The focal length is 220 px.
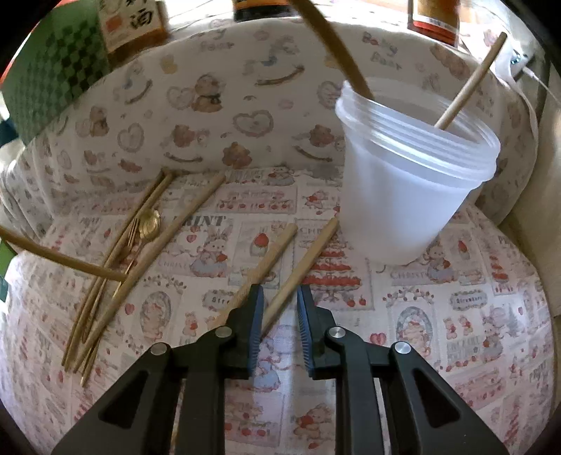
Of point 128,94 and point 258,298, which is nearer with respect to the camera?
point 258,298

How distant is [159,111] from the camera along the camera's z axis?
153 mm

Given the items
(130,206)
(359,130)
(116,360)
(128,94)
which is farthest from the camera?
(130,206)

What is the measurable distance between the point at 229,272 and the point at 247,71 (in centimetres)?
15.5

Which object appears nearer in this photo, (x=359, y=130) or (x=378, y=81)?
(x=359, y=130)

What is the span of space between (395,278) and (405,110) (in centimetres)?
12.1

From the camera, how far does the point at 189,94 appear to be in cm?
14.4

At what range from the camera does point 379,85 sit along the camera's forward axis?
0.345 feet

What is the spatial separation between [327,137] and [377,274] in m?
0.128

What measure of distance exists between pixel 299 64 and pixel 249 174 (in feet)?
0.387

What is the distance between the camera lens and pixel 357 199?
11.8 centimetres

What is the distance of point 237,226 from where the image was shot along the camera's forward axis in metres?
0.170

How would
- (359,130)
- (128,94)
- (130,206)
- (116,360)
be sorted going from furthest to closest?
(130,206), (128,94), (116,360), (359,130)

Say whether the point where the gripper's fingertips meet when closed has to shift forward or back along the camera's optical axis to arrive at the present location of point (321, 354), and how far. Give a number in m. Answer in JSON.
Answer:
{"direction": "back", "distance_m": 0.059}

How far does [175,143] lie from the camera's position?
0.600ft

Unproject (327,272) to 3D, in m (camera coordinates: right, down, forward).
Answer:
(0.031, 0.024, 0.141)

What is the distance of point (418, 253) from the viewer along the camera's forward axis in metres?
0.130

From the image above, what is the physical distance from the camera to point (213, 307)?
130 millimetres

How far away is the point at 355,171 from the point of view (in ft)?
0.355

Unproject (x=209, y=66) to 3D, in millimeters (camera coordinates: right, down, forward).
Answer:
(-57, -135, 125)

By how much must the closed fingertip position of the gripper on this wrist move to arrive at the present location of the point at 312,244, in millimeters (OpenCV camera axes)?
(22, -31, 23)

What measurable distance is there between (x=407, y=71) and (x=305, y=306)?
0.634ft

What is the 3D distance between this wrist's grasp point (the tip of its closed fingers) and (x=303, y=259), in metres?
0.030

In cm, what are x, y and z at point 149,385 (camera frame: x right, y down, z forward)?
(-4.0, 4.6, 4.5)

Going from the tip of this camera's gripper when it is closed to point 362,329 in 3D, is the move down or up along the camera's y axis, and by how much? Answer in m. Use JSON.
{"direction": "down", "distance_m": 0.020}

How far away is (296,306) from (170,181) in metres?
0.192

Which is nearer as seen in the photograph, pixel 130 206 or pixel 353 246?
pixel 353 246
